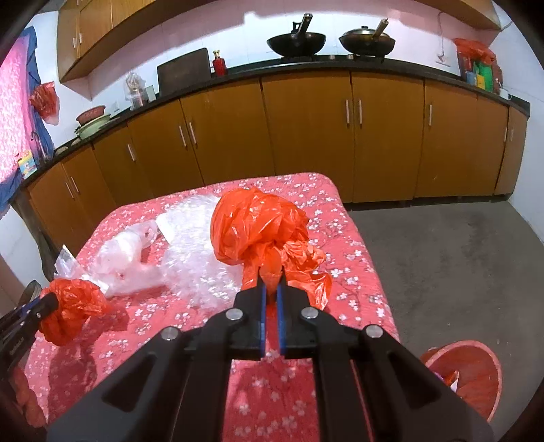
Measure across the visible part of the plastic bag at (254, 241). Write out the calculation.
Physical size ≈ 8.3 cm
Opposite edges: (210, 226), (320, 263)
Size in pixels = √((320 - 210)² + (263 - 226)²) = 116 px
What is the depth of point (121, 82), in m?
1.144
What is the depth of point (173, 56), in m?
1.055
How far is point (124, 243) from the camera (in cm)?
23.6
